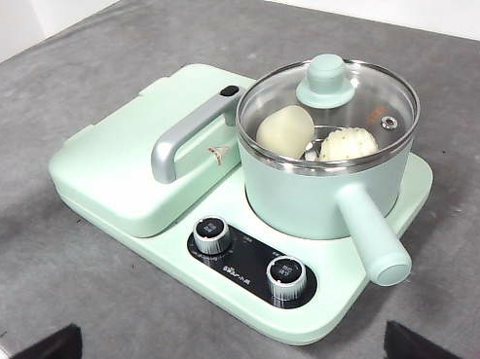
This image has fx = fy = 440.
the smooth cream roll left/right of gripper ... right
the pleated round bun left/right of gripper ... right
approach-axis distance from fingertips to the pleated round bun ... 283 mm
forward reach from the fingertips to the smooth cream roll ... 320 mm
